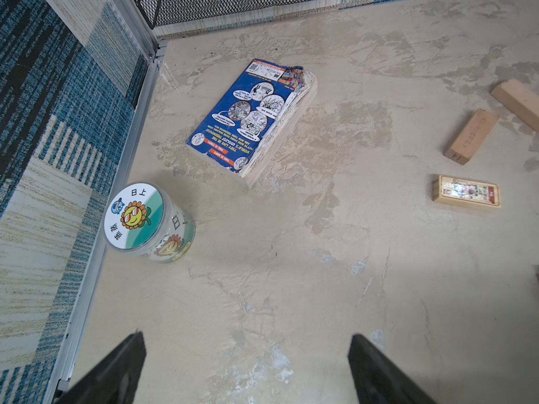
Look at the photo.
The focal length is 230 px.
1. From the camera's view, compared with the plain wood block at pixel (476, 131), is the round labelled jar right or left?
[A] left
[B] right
A
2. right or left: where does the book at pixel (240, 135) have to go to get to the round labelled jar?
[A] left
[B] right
A
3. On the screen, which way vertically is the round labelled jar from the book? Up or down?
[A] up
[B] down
B
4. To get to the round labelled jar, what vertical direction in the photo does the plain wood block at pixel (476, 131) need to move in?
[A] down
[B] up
A
